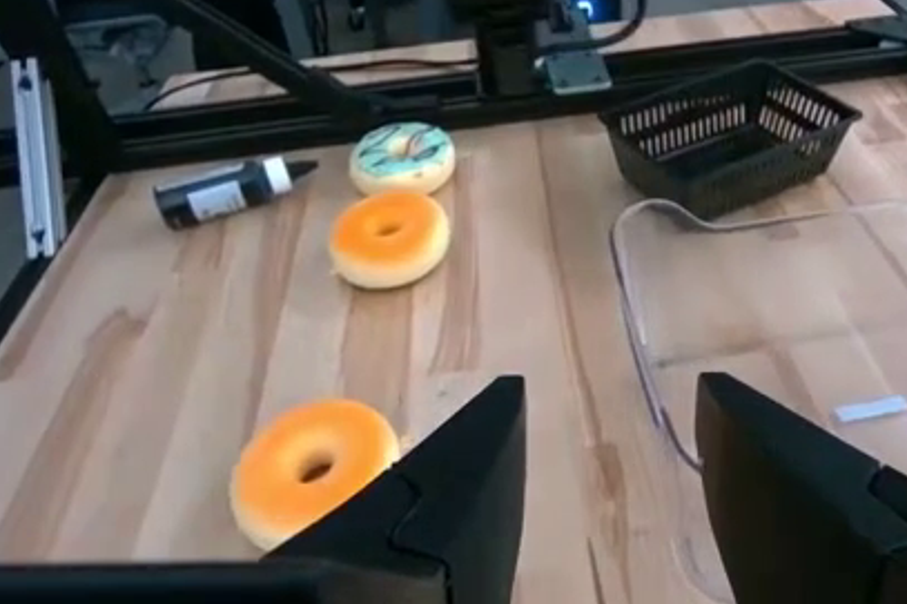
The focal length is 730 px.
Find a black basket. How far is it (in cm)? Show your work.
Location: (727, 137)
Opposite edges: (622, 178), (837, 98)
Size in pixels = sqrt((837 - 622)^2 + (178 - 98)^2) = 229 px
True size ≈ 16.5 cm
Distance from the camera = focal length * true size / size in pixels = 730 * 16.5 / 229 = 52.6 cm
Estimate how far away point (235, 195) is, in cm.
54.8
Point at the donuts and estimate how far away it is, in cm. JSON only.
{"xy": [313, 462], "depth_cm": 36.1}
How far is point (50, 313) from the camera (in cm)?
49.3
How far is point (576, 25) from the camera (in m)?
0.66
